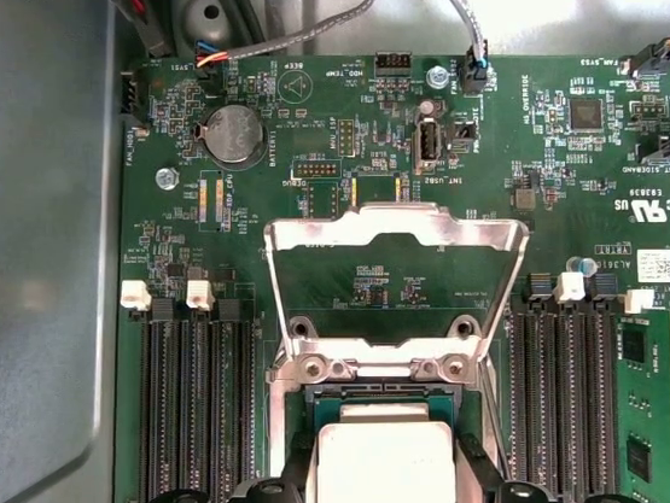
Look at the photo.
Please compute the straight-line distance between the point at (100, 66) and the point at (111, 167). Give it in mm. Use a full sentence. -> The distance of the point at (100, 66) from the point at (111, 167) is about 33 millimeters.
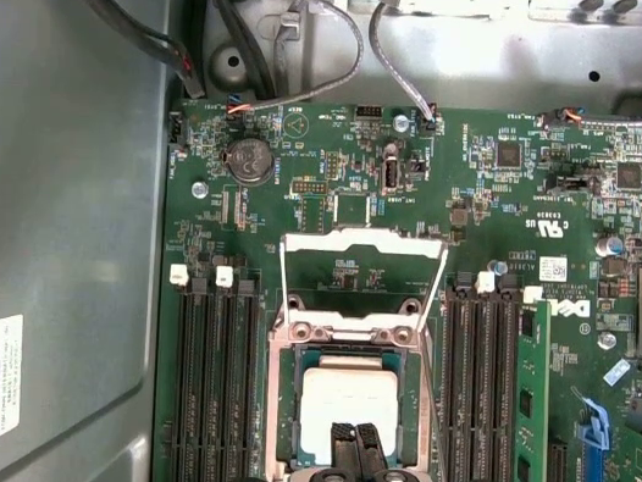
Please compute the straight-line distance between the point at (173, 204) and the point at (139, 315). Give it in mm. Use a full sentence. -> The distance of the point at (173, 204) from the point at (139, 315) is about 55 millimeters.
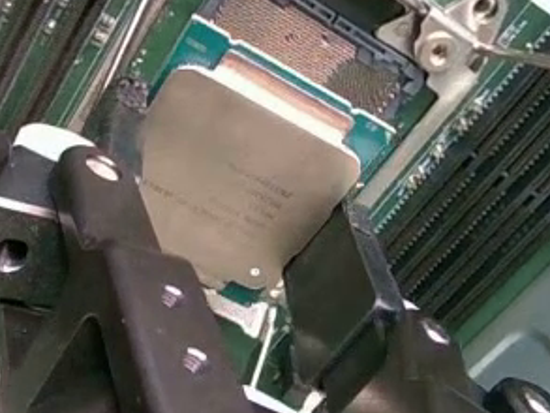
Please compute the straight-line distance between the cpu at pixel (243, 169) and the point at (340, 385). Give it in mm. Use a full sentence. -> The distance of the cpu at pixel (243, 169) from the point at (340, 385) is about 46 millimeters.
